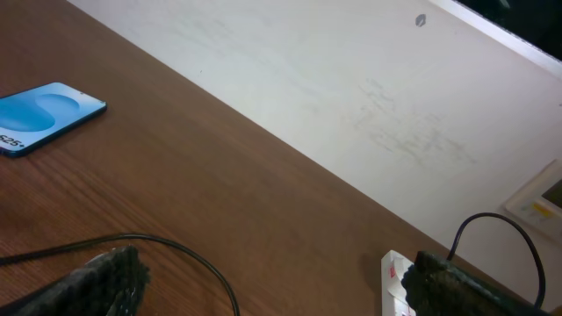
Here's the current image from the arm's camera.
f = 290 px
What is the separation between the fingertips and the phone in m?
0.385 m
